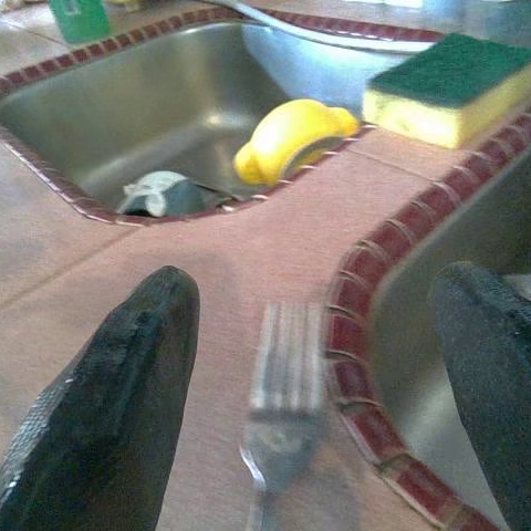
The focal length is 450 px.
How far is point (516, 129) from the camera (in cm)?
25.2
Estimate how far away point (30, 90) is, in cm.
47.5
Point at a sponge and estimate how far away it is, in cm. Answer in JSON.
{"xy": [453, 85], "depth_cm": 24.8}
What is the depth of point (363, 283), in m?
0.184
